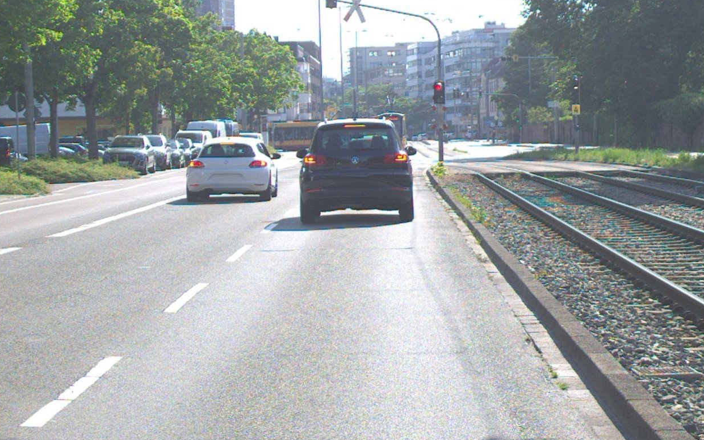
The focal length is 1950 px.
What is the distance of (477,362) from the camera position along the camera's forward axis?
39.5ft

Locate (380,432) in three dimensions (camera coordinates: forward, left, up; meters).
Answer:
(9.45, -0.14, -1.02)

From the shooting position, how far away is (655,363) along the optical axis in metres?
11.5

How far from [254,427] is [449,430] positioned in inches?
37.8

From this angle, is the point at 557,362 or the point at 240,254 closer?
the point at 557,362

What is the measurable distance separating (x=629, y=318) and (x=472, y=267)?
18.1 feet

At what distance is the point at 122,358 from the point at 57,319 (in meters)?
2.53

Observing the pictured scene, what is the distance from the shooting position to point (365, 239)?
23.9 meters

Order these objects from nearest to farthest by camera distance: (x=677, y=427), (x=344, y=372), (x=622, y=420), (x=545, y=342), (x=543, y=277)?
(x=677, y=427), (x=622, y=420), (x=344, y=372), (x=545, y=342), (x=543, y=277)

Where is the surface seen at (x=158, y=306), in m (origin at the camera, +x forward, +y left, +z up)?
(15.86, 1.57, -0.70)

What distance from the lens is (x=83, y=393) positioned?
1089 cm

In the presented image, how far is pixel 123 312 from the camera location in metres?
15.3

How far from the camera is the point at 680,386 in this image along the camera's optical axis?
1029 cm

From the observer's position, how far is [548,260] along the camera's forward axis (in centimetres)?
1974

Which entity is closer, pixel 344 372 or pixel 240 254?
pixel 344 372

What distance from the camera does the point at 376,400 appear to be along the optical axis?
34.4 ft

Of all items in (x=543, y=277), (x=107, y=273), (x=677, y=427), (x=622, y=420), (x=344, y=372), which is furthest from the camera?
(x=107, y=273)

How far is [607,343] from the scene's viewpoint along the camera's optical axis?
39.4 ft

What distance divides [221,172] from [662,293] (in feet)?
82.1

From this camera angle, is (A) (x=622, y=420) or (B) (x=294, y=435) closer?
(B) (x=294, y=435)

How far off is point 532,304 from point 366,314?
1.49m

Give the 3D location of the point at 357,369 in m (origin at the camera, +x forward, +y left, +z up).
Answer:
(11.72, -0.03, -0.89)

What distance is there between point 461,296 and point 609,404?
6.24m
